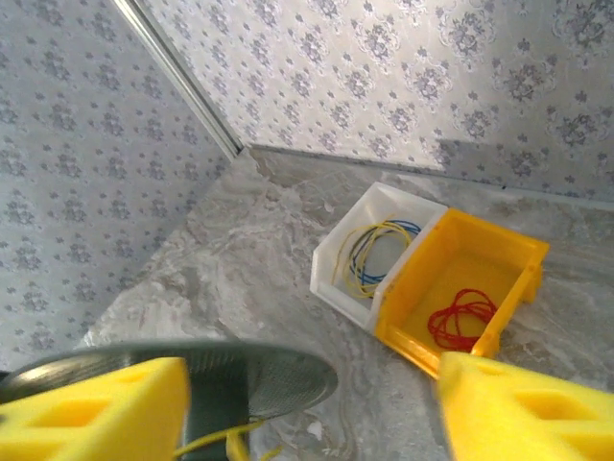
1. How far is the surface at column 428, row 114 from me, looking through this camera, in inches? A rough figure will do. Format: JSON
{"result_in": 21}
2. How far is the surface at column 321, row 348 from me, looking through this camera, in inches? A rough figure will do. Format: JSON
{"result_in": 20}
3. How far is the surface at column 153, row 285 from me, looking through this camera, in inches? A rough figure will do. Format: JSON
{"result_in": 29}
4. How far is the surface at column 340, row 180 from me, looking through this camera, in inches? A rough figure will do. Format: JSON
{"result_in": 28}
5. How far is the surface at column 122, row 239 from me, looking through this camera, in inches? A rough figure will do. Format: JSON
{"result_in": 32}
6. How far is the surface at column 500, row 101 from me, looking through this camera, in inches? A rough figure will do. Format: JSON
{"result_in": 18}
